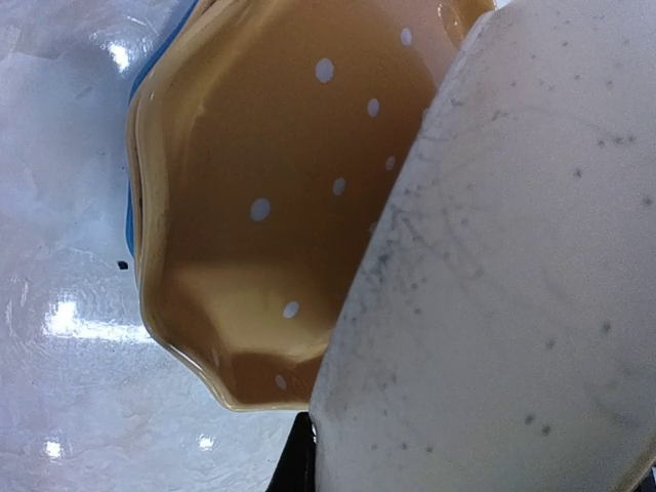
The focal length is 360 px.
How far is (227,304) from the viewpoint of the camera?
107mm

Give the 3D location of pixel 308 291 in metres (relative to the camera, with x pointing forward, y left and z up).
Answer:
(0.125, 0.007, -0.016)

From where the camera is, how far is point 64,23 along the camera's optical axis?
8.4 centimetres

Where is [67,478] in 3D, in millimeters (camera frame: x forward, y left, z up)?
(151, 163, -144)

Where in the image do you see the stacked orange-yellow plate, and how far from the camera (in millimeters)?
(278, 185), 104 millimeters

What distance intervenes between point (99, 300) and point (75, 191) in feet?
0.162

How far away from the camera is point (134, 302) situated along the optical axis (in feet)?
0.476

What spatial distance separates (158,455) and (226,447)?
51mm

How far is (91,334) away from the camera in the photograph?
137 mm

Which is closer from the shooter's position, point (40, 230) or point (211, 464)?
point (40, 230)

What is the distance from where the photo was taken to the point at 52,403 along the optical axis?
0.438 feet

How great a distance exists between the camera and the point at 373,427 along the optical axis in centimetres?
6.4

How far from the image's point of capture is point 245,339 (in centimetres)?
11.5

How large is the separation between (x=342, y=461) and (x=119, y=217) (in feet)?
0.391

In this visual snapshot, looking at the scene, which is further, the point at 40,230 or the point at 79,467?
the point at 79,467

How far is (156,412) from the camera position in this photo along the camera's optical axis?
17.5 centimetres

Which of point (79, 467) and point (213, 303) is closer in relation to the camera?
point (213, 303)
